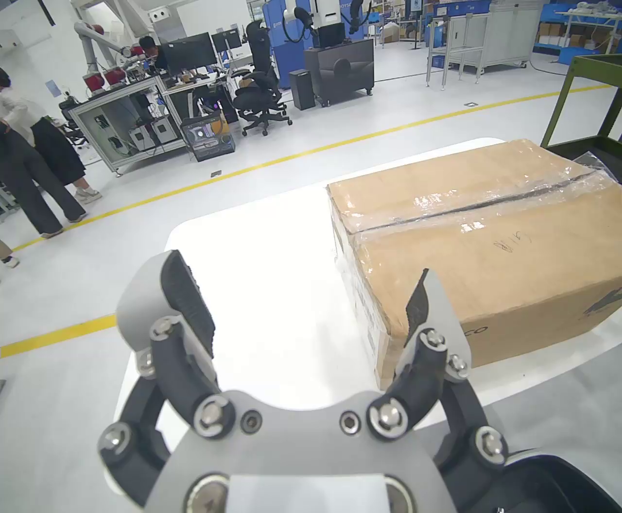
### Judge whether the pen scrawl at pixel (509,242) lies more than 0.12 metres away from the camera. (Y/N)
Y

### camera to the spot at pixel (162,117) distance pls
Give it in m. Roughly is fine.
2.7 metres

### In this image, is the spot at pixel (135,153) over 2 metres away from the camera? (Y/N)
Y

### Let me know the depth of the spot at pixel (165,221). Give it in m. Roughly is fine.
1.9 metres

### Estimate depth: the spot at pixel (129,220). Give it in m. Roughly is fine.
2.1 metres

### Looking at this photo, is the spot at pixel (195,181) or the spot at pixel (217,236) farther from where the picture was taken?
The spot at pixel (195,181)

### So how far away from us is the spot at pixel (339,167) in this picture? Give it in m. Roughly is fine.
2.0 metres

